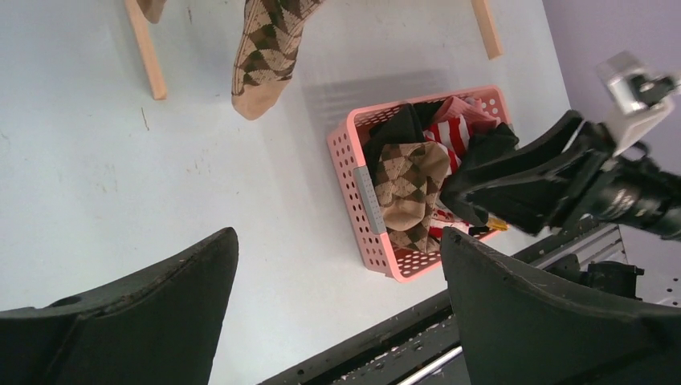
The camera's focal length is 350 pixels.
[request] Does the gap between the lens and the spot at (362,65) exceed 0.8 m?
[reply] No
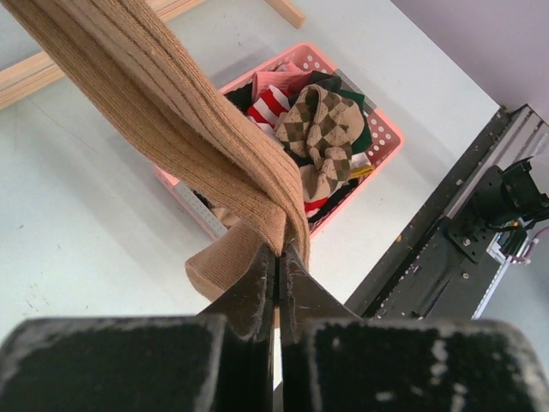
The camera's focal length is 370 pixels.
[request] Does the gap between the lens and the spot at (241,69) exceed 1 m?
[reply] No
